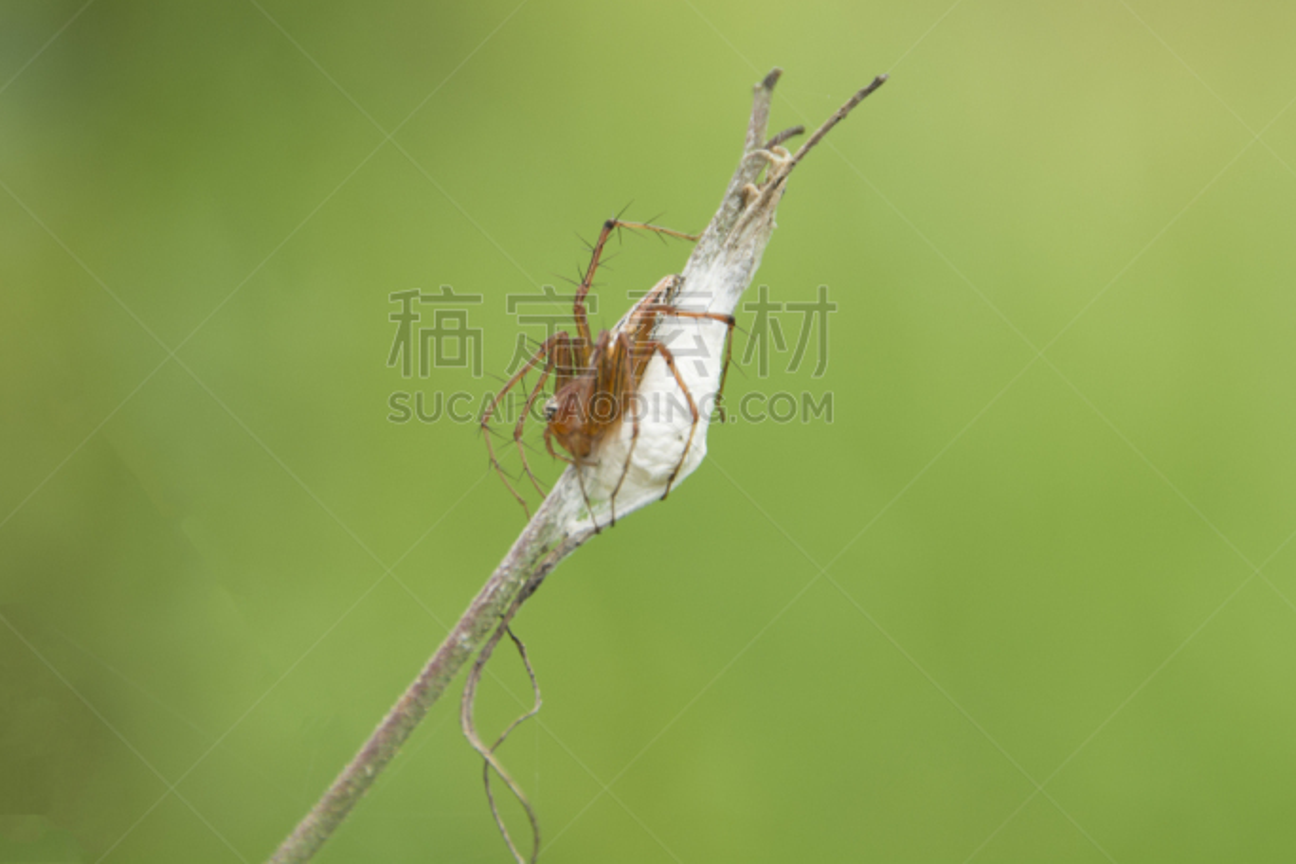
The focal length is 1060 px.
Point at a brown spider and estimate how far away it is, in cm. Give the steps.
Location: (601, 374)
Opposite edges: (514, 495), (692, 237)
Apparent size = √((692 - 514)² + (495 - 237)²) = 313 px
True size ≈ 1.7 cm
Distance from the camera = focal length · true size / apparent size = 1060 · 1.7 / 313 = 5.8 cm
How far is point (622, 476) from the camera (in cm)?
5.7
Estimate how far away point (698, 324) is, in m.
0.057
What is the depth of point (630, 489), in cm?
5.8
